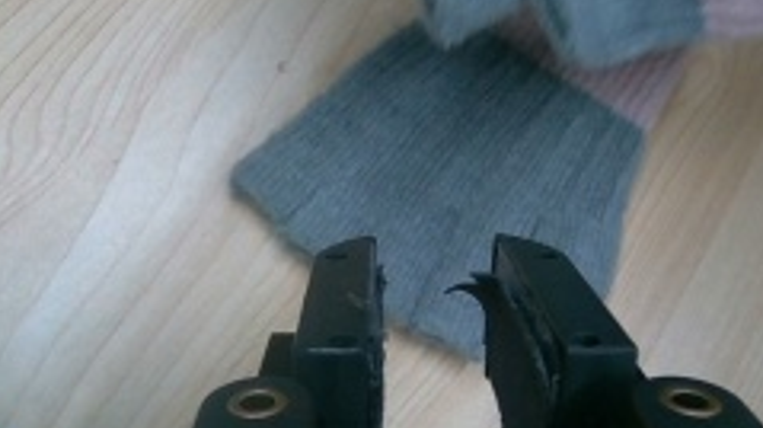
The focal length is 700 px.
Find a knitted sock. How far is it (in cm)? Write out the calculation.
Location: (461, 145)
Endpoints: (304, 115), (619, 220)
Span in the image = sqrt((619 - 304)**2 + (220 - 115)**2) = 332 px
True span ~ 11.0 cm
Depth = focal length * true span / span in the image = 700 * 11.0 / 332 = 23.2 cm
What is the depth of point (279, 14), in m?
0.23
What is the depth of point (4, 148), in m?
0.20
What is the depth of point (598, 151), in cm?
24.0
